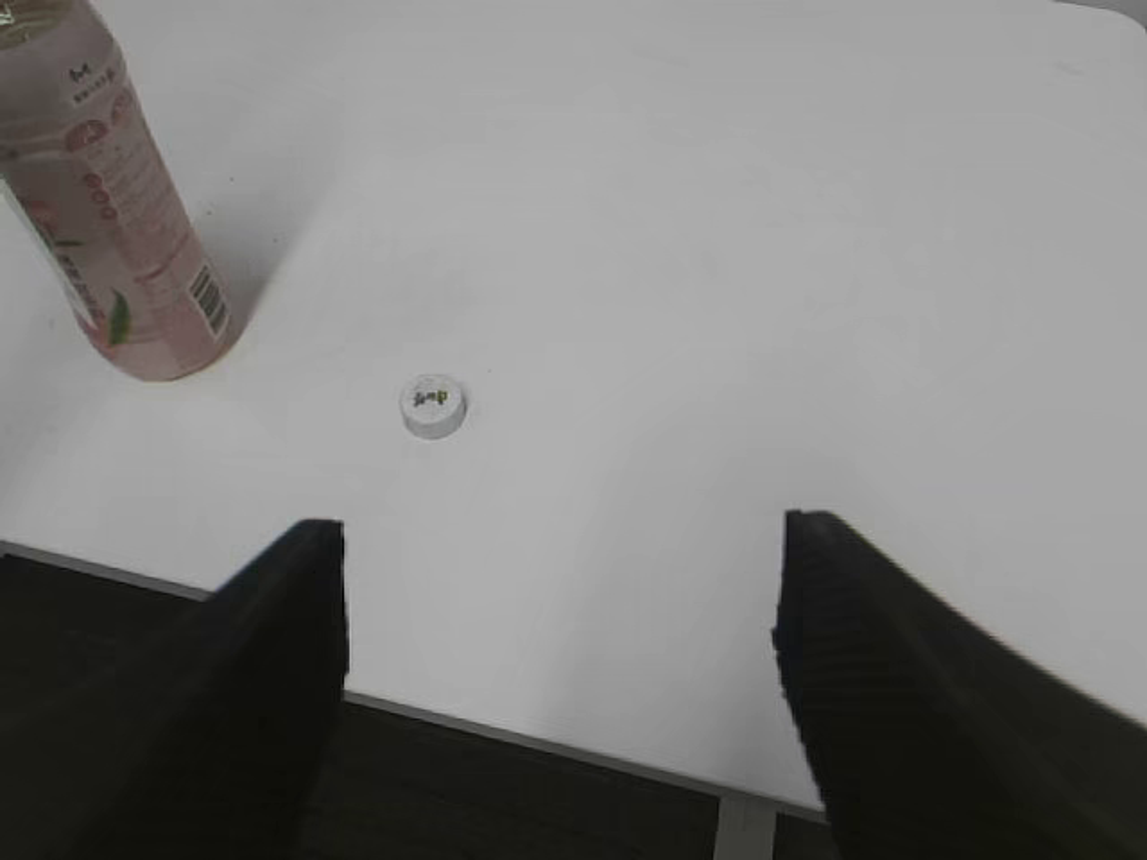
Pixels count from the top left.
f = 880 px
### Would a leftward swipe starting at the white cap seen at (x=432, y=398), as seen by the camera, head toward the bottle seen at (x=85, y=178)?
Yes.

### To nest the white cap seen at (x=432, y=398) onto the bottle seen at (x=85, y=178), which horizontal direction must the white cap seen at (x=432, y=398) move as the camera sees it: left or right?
Left.

